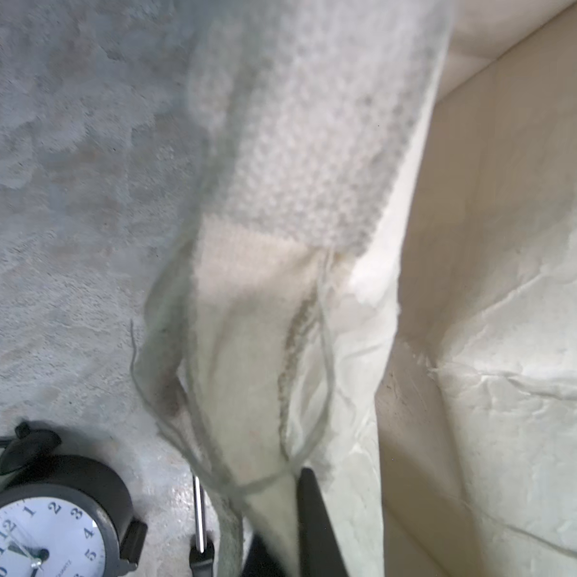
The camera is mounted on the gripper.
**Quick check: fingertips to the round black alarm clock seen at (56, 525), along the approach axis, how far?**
The round black alarm clock seen at (56, 525): 71 mm.

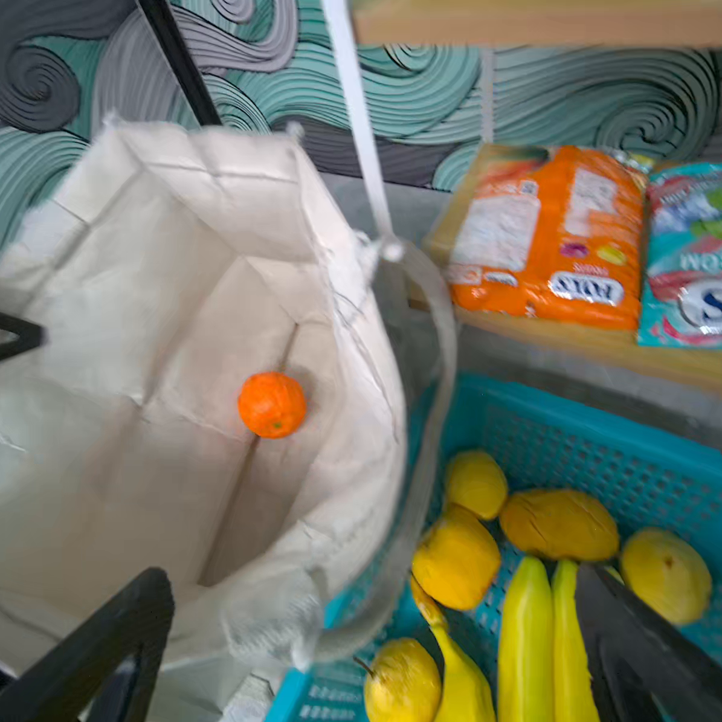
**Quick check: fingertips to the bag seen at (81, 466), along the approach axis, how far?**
The bag seen at (81, 466): 194 mm.

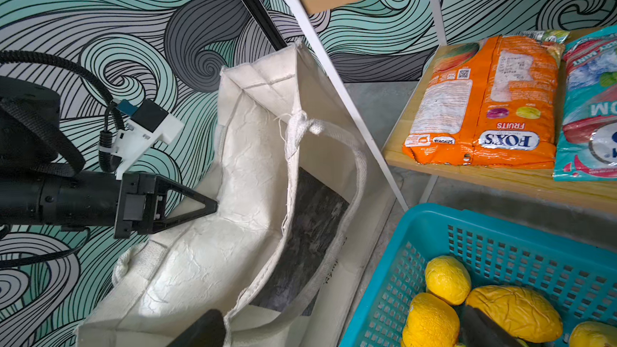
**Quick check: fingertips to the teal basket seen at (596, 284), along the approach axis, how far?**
The teal basket seen at (596, 284): 88 mm.

